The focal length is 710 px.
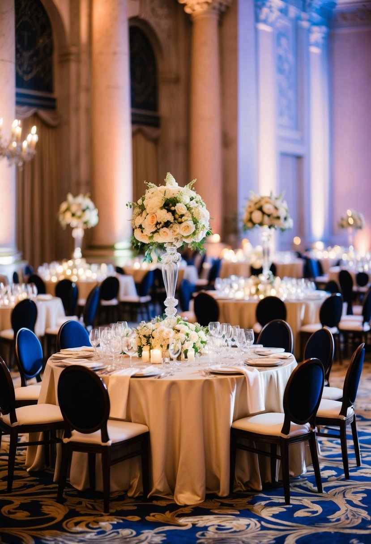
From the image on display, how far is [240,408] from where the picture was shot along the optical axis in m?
4.23

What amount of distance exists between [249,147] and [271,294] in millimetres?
8037

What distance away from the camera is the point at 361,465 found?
4652 mm

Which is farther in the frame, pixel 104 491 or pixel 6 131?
pixel 6 131

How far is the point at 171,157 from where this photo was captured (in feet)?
51.8

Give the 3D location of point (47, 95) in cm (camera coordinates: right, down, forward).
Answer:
(-265, -338, 1355)

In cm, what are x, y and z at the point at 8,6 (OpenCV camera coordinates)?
(-263, -396, 1052)

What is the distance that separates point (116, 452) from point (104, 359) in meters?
0.60

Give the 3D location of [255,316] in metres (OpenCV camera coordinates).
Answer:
(0.77, 0.49, 7.72)

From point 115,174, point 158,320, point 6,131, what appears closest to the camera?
point 158,320

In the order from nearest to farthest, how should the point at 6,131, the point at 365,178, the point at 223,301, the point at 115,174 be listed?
the point at 223,301, the point at 6,131, the point at 115,174, the point at 365,178

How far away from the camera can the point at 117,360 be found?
453cm

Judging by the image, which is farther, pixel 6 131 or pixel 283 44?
pixel 283 44

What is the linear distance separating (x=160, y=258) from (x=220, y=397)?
3.83 feet

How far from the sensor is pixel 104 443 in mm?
3842

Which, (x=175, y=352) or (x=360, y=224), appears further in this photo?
(x=360, y=224)

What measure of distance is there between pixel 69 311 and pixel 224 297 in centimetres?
200

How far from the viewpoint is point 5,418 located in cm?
437

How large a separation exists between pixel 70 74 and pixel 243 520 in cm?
1118

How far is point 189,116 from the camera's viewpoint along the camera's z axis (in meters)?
15.3

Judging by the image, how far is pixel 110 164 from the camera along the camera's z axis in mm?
12555

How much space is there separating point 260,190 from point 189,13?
4.12 metres

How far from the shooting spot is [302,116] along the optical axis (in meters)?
17.5
